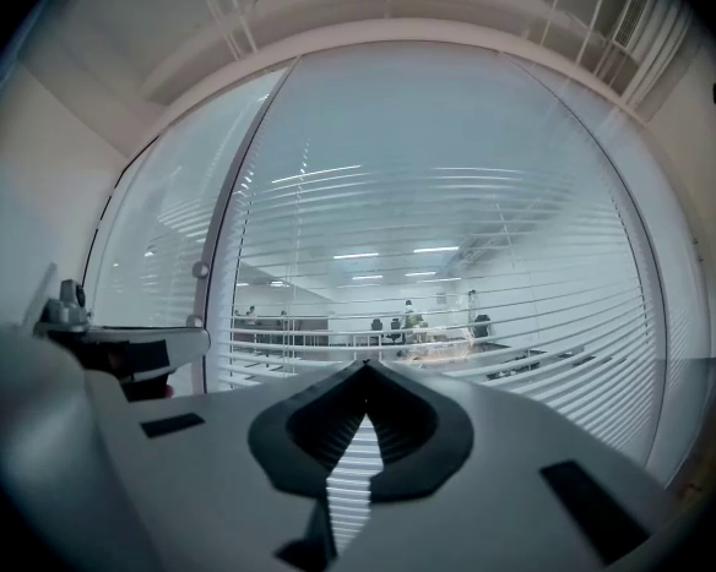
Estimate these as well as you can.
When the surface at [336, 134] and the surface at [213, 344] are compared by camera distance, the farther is the surface at [336, 134].
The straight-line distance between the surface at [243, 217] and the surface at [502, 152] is 0.558 metres.
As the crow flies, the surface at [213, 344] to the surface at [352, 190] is 0.374 metres.
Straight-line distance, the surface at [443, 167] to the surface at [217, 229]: 0.449 metres.
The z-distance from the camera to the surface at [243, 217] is 0.331 metres.
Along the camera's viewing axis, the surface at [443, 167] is 0.280 metres out.
